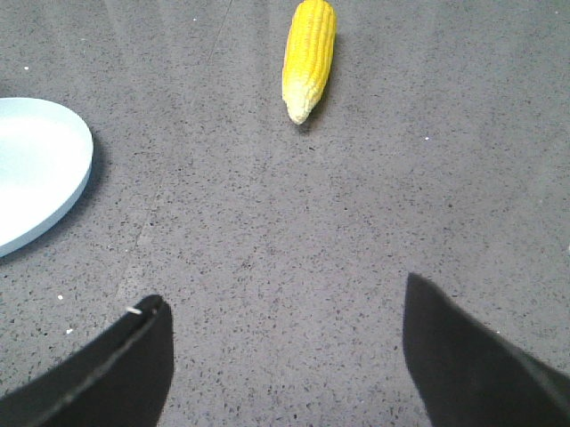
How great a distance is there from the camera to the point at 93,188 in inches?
14.19

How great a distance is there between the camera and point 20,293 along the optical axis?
11.77 inches

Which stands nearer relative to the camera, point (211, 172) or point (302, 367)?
point (302, 367)

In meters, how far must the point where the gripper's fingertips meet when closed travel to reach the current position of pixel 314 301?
0.18

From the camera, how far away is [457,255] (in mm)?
319

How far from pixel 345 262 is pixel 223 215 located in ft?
0.33

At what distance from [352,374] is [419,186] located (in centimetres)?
16.9

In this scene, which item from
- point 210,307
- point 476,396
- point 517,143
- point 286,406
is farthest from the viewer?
point 517,143

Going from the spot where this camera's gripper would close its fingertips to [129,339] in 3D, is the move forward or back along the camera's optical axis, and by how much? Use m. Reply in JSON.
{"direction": "back", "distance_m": 0.027}

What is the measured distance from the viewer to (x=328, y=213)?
0.34 m

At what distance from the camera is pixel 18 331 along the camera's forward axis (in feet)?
0.92

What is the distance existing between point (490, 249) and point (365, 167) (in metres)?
0.12

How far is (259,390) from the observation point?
259 mm

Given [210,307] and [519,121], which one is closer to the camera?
[210,307]

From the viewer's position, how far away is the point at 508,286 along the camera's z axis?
303mm

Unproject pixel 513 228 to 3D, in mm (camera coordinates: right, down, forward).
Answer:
(175, 19, 335)

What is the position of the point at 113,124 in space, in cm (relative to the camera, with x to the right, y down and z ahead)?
(-15.8, -7.4, 41.3)

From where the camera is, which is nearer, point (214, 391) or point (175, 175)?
point (214, 391)

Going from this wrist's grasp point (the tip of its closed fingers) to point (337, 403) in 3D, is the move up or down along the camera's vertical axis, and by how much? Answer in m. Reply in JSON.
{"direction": "down", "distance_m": 0.083}

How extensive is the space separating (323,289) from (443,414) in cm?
20.6

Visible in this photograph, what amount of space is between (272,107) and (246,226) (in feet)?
0.49

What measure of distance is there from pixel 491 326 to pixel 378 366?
81 mm

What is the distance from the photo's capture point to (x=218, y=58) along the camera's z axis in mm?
488

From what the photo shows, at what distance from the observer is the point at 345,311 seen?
11.43 inches

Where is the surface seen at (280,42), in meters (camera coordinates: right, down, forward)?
(-0.001, -0.186, 0.509)

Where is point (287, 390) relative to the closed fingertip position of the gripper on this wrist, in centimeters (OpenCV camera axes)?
(0.0, 7.8, 14.2)

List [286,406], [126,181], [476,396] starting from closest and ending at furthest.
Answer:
[476,396]
[286,406]
[126,181]
